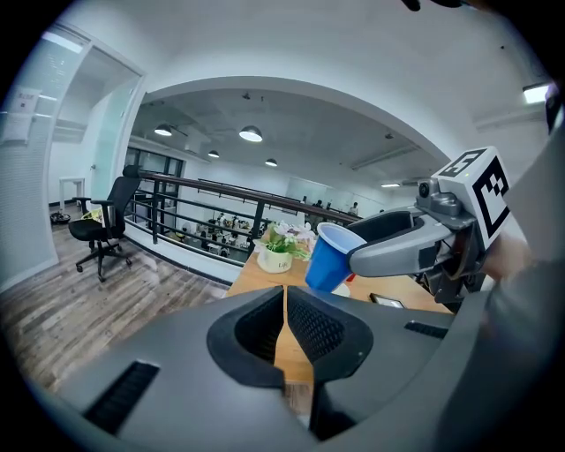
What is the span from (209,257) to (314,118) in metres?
4.475

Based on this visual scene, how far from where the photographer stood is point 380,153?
3966mm

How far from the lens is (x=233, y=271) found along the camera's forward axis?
1432 mm

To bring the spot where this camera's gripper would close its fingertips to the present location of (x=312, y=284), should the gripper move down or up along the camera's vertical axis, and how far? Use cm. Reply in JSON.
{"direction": "down", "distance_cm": 2.4}

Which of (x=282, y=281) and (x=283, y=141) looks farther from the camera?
(x=283, y=141)

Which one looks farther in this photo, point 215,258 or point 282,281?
point 215,258

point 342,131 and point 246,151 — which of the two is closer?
point 342,131

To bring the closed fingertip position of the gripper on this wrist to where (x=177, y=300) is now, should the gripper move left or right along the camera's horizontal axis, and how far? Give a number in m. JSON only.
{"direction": "left", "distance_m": 0.935}

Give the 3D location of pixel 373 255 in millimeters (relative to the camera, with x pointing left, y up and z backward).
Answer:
(-75, -27, -96)

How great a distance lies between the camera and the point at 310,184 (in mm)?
6504

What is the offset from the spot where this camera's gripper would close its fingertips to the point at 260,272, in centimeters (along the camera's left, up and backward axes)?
(8.5, -11.4, -32.9)

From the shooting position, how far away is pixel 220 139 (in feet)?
18.257

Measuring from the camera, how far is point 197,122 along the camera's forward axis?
405.5 centimetres

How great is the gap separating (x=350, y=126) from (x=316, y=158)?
2.706 meters

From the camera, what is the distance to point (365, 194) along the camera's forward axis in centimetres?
629.3

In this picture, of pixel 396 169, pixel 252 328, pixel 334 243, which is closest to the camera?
pixel 252 328

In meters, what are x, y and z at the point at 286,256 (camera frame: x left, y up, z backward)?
(-0.011, -0.115, -0.457)

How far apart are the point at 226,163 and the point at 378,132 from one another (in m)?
6.776

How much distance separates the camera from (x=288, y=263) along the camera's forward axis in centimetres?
47.7

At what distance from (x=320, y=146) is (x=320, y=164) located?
1.089m

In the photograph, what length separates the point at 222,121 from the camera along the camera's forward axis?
13.290 ft

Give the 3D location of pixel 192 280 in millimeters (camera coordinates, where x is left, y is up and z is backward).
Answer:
(961, -599, -1183)

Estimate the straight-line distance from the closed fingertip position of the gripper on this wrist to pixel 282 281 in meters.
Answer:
0.340

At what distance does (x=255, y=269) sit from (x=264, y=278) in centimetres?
5.1

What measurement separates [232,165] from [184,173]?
8.575 feet

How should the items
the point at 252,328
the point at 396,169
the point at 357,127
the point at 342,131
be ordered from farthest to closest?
the point at 396,169, the point at 342,131, the point at 357,127, the point at 252,328

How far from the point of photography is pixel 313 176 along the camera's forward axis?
6294 millimetres
